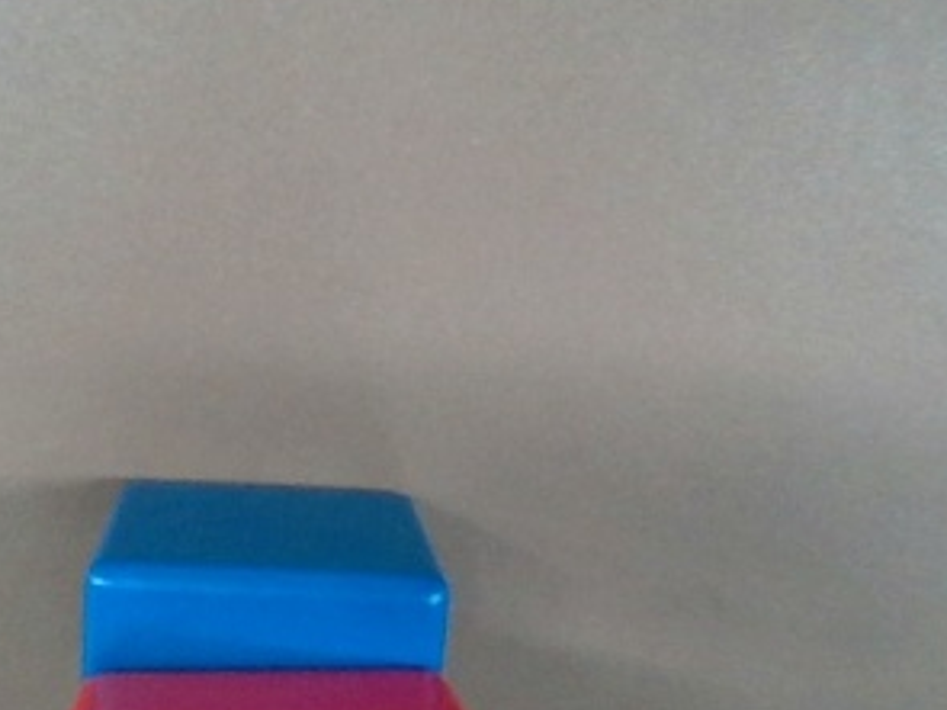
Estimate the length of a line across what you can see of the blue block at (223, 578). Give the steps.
Physical size ≈ 4.8 cm
Edge pixels: (91, 578), (441, 578)
Apparent size = 441 − 91 = 350 px
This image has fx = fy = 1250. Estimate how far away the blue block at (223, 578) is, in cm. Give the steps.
Distance from the camera = focal length × physical size / apparent size = 1250 × 4.8 / 350 = 17.1 cm
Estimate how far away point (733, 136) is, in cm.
20.8
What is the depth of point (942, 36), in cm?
20.8
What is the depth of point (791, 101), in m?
0.21
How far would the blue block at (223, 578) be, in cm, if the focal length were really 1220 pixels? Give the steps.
Distance from the camera = focal length × physical size / apparent size = 1220 × 4.8 / 350 = 16.7 cm
